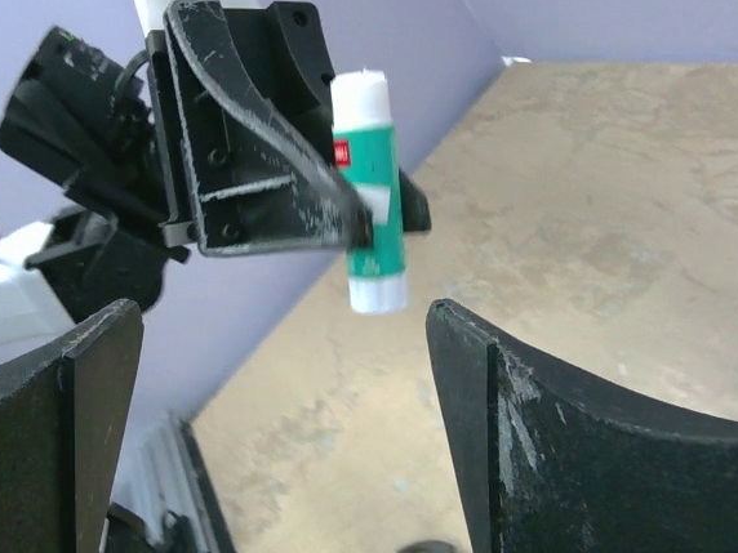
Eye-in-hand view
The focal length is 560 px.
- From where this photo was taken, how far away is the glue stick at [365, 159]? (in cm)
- 17.1 centimeters
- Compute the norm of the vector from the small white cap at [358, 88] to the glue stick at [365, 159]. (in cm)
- 2.1 centimeters
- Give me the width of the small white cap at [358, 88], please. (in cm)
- 1.7 centimeters
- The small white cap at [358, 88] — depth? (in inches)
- 6.6 inches
